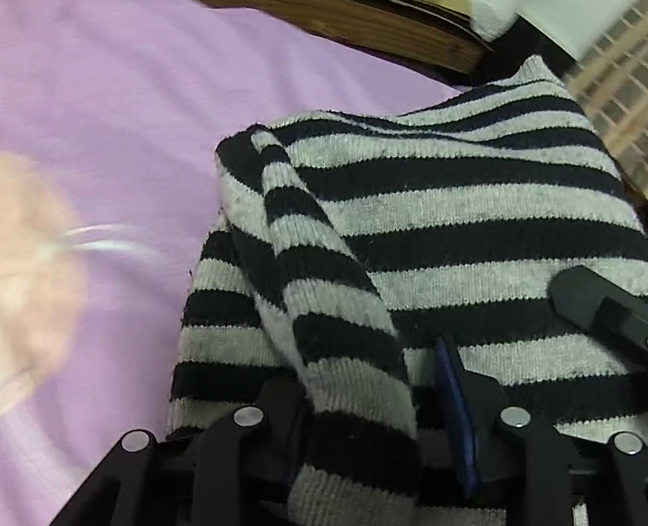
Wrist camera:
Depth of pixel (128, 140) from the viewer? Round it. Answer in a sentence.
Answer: I'd estimate 21 cm.
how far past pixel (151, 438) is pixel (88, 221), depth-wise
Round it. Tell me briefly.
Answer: 9 cm, approximately.
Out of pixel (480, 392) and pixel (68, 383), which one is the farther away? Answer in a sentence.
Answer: I think pixel (68, 383).
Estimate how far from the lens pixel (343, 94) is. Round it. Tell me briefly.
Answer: Close to 30 cm.
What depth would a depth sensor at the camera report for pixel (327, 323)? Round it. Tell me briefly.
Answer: 10 cm, roughly.
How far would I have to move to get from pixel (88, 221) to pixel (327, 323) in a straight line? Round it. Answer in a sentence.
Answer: That's roughly 15 cm.
